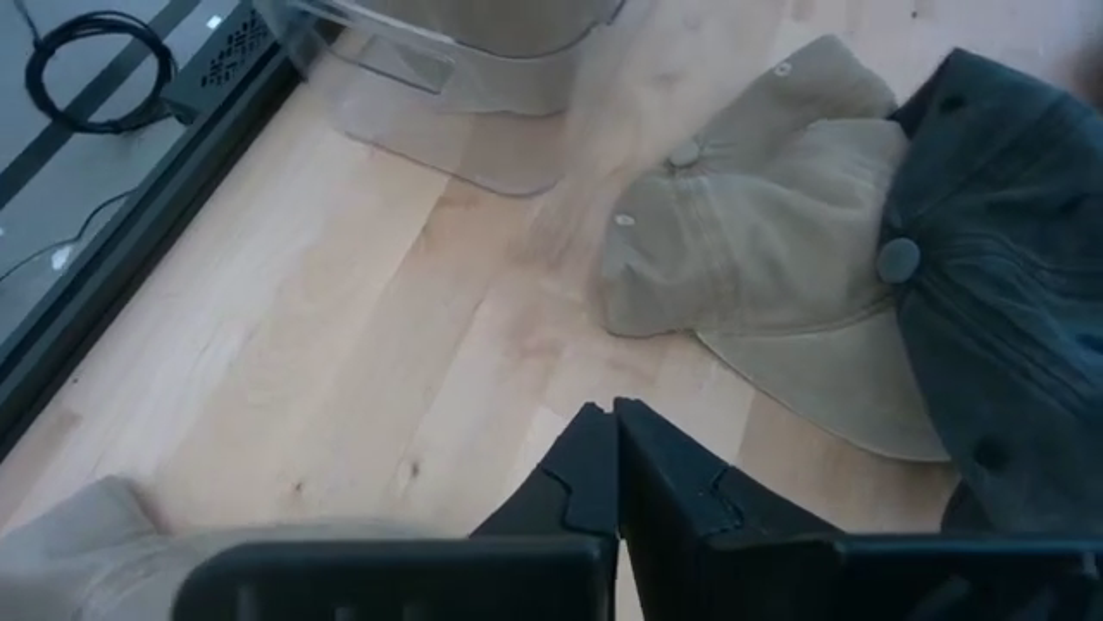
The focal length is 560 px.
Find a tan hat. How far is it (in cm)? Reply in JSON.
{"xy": [741, 256], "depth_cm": 23.5}
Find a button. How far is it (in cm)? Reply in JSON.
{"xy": [898, 259], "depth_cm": 21.6}
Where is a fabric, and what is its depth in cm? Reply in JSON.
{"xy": [993, 206], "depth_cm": 20.8}
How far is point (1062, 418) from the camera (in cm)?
17.7
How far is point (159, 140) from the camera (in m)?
1.326
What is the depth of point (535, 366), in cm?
27.1
